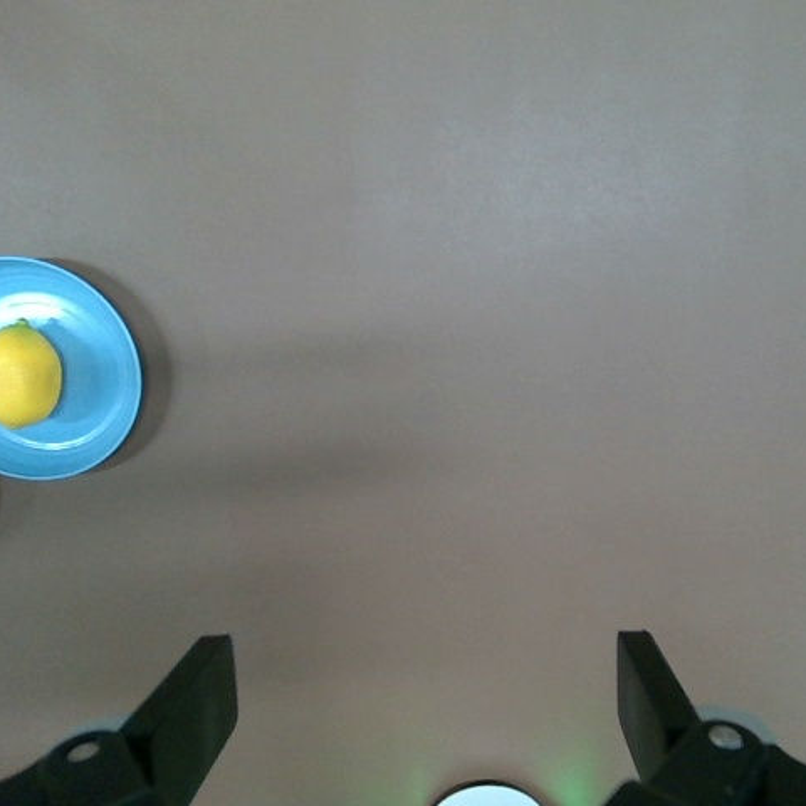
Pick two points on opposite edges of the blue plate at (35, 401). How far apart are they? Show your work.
Physical size: about 19.4 cm
Endpoints: (35, 261), (35, 479)
Size in pixels = 479 - 261 = 218 px
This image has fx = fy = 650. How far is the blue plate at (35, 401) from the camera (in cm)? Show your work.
Depth = focal length * physical size / size in pixels = 650 * 19.4 / 218 = 57.8 cm
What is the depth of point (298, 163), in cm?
55.9
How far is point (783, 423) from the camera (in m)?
0.626
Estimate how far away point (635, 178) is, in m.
0.570
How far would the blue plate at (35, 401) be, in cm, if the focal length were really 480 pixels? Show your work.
Depth = focal length * physical size / size in pixels = 480 * 19.4 / 218 = 42.7 cm
